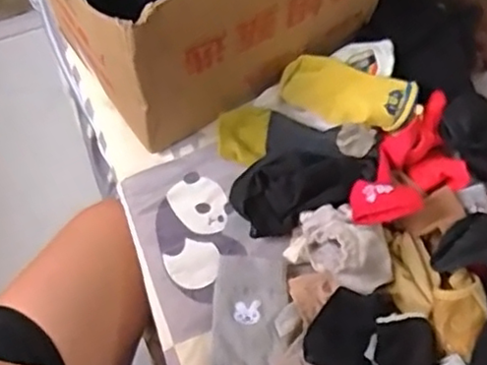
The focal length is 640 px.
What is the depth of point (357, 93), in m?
0.643
